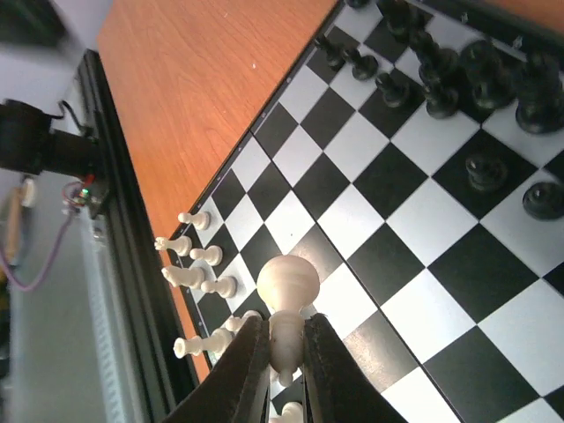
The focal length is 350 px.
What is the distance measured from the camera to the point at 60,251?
579 mm

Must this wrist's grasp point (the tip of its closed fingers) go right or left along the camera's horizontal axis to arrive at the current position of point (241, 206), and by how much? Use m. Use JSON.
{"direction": "left", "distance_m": 0.032}

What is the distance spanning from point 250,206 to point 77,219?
42.7 cm

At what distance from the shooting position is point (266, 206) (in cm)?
24.4

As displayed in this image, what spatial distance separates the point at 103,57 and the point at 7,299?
58.6 centimetres

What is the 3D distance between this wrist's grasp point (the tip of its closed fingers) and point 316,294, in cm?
1.7

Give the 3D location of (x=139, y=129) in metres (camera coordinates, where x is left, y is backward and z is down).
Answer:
(0.186, -0.447, -0.105)

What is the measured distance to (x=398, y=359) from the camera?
0.166 meters

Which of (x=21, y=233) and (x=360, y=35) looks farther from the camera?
(x=21, y=233)

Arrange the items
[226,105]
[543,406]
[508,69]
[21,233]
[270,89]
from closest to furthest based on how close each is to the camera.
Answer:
[543,406] → [508,69] → [270,89] → [226,105] → [21,233]

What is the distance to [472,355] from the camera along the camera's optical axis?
146mm

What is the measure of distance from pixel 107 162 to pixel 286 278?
0.463 metres

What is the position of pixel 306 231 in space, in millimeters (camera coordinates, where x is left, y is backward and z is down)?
(-15, -217, 13)

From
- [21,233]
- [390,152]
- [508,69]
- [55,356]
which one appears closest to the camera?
[508,69]

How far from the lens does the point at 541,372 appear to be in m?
0.130

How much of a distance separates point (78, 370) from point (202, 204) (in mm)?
330

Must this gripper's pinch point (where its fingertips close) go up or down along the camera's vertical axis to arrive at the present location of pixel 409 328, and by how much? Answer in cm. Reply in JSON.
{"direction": "down", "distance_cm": 2.3}

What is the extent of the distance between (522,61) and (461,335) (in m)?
0.124

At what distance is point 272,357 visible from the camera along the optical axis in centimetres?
8.9

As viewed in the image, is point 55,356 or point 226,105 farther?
point 55,356

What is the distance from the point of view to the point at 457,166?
0.163 metres

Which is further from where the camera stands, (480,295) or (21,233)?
(21,233)

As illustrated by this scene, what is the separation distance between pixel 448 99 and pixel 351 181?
6.5cm

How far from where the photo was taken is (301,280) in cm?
10.3

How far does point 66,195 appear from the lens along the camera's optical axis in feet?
1.905

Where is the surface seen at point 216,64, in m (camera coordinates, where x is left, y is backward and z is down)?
(0.067, -0.351, -0.149)

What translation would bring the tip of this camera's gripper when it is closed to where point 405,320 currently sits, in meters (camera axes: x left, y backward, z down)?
(-0.059, -0.072, 0.019)
